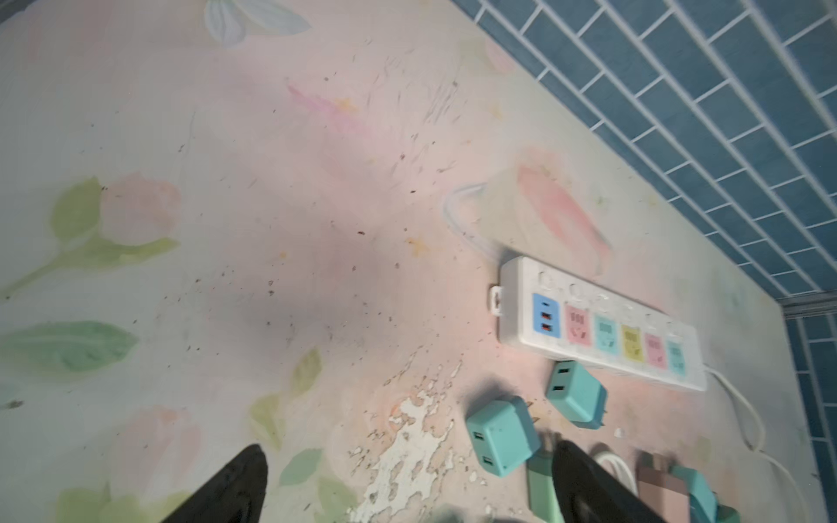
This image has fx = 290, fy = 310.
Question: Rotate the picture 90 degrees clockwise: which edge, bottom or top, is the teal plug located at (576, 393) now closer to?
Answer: Bottom.

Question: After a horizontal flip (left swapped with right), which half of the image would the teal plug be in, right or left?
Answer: Left.

